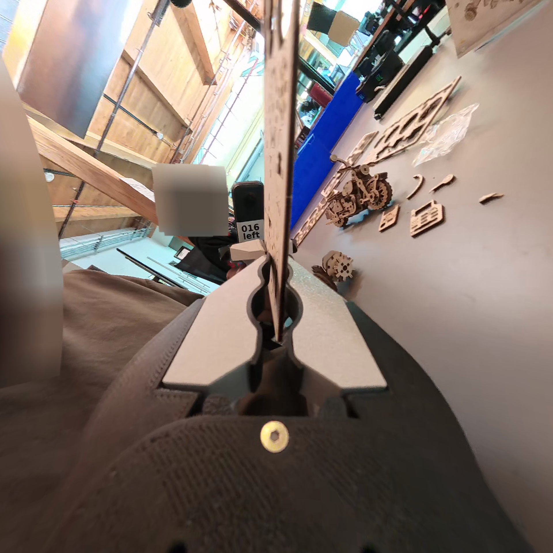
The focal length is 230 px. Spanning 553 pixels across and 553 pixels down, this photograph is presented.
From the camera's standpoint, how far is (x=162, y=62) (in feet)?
12.708

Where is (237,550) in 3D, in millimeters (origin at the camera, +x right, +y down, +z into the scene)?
(-6, 43, 37)

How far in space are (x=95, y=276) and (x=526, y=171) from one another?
19.47 inches

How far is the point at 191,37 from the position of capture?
163.63 inches

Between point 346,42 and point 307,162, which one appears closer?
point 307,162

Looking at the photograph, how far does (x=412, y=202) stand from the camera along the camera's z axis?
24.3 centimetres

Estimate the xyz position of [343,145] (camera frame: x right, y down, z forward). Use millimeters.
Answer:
(217, -427, 755)

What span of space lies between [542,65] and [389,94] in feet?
1.269

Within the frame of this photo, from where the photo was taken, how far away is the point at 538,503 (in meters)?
0.080

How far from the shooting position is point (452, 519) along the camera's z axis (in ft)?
0.130

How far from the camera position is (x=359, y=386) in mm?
64

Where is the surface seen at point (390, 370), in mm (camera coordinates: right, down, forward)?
(34, 28, 68)

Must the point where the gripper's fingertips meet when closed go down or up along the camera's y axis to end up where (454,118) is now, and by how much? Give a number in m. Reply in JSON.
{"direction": "up", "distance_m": 0.152}

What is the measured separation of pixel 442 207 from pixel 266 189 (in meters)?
0.154

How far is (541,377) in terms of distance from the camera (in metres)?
0.095

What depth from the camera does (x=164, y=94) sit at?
4031mm

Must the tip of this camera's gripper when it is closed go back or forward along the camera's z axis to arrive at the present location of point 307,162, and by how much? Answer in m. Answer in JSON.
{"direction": "forward", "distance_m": 0.535}

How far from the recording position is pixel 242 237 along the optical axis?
325mm

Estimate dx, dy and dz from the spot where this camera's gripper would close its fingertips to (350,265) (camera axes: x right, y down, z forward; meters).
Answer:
(0.082, 0.002, 0.107)

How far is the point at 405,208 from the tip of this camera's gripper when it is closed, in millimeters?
176

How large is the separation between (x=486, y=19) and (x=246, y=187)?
33.7 cm

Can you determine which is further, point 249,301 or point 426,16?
point 426,16

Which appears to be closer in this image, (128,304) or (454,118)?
(454,118)

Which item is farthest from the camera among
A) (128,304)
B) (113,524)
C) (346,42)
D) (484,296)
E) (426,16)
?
(346,42)

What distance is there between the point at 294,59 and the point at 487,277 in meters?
0.150

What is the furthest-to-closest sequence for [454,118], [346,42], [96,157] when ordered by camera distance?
1. [96,157]
2. [346,42]
3. [454,118]

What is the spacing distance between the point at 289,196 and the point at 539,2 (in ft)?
1.271
